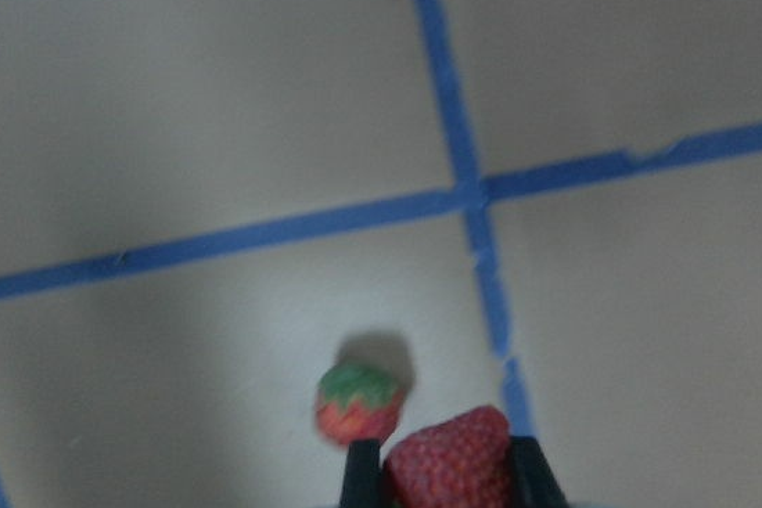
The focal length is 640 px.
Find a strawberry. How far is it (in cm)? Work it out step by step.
Position in the image: (445, 474)
Opposite edges: (384, 491), (509, 491)
Span in pixels = 509 − 384 = 125 px
Physical span ≈ 2.7 cm
Depth = focal length × physical span / span in pixels = 640 × 2.7 / 125 = 13.8 cm
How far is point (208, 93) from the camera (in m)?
0.232
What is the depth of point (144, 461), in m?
0.271
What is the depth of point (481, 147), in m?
0.221
